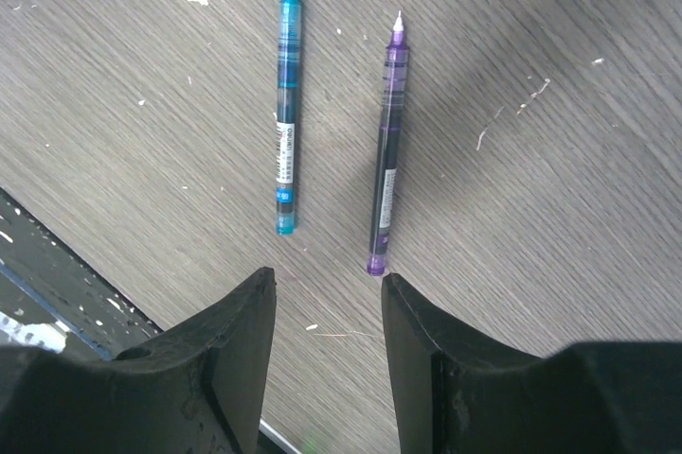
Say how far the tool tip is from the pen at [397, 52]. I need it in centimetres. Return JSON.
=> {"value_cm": 10}
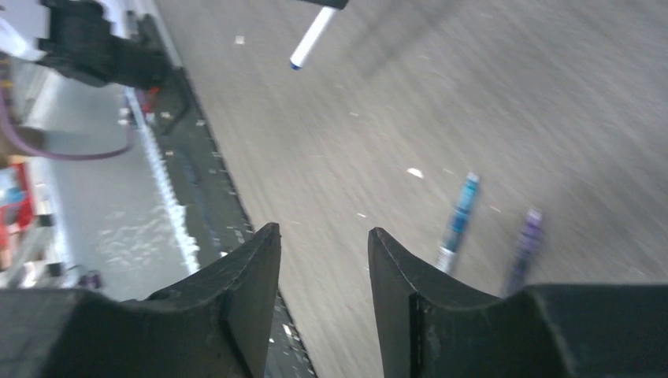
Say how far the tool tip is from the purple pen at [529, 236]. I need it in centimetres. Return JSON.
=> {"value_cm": 17}
